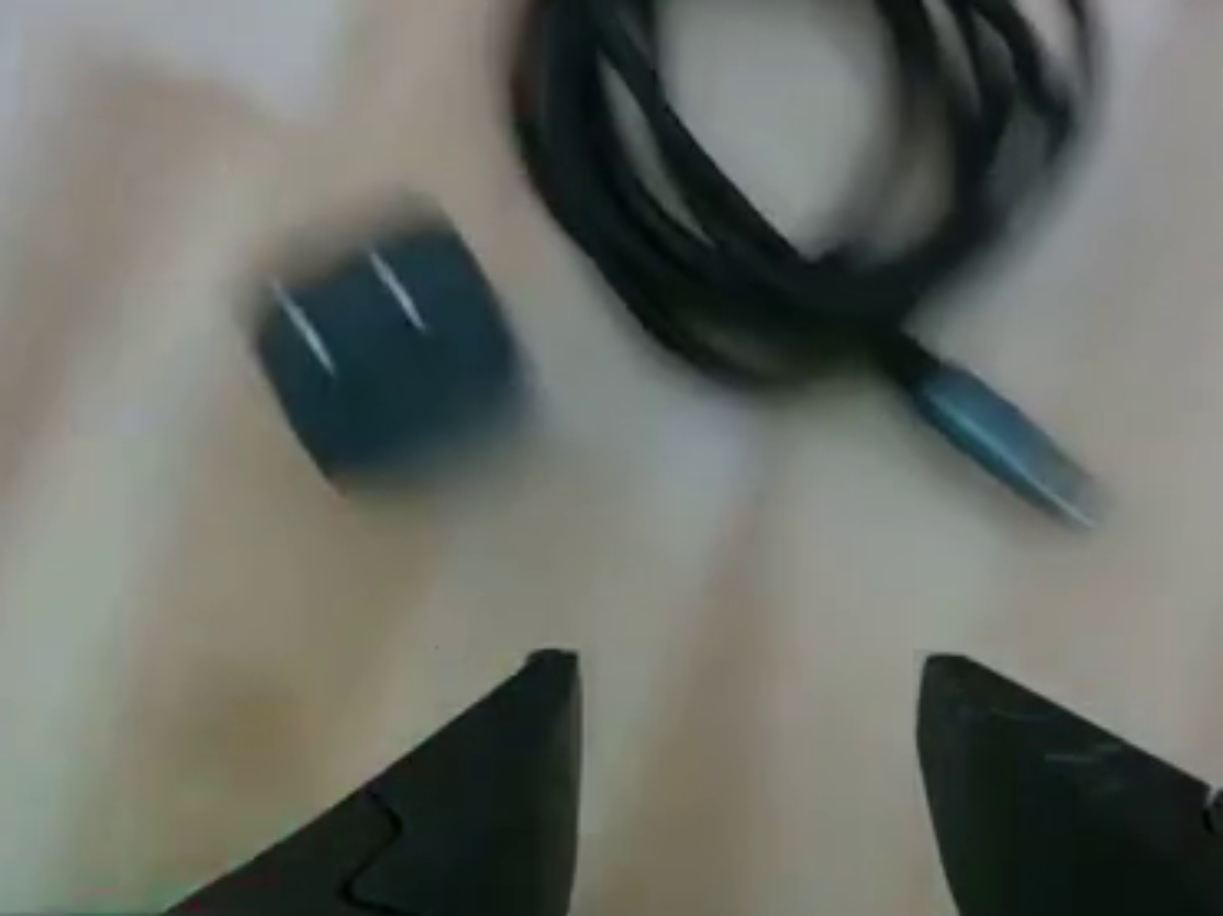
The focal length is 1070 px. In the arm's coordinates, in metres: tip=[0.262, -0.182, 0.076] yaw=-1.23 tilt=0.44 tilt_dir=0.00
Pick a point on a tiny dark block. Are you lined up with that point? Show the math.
Tiny dark block: at (380, 357)
Where the gripper would land: (656, 653)
Gap right in the image ≈ -0.042 m
Gap up in the image ≈ 0.041 m
Image right, in the arm's axes = (cos(yaw), sin(yaw)) = (cos(-1.23), sin(-1.23)) = (0.334, -0.942)
Image up, in the arm's axes = (-sin(yaw), cos(yaw)) = (0.942, 0.334)
Move = gap right × image right + gap up × image up = -0.042 × (0.334, -0.942) + 0.041 × (0.942, 0.334) = (0.025, 0.053) m
New position = tip + move = (0.262, -0.182) + (0.025, 0.053) = (0.287, -0.129) m
Distance to move = √(0.025² + 0.053²) = 0.059 m
Lined up (within 0.02 m)? 0.059 ≥ 0.02, so no
